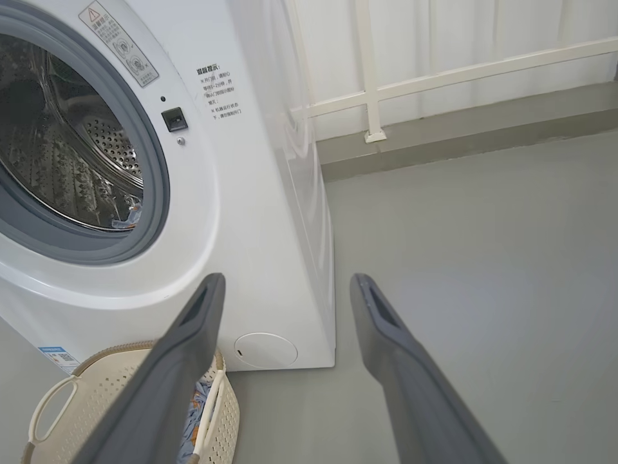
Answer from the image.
[INFO] estimated depth of the surface at column 411, row 43: 99.4 centimetres
[INFO] depth at the surface at column 314, row 346: 49.2 centimetres
[INFO] the surface at column 93, row 299 depth estimate: 47.0 centimetres
[INFO] far object the surface at column 279, row 154 vs the surface at column 486, row 106: the surface at column 486, row 106
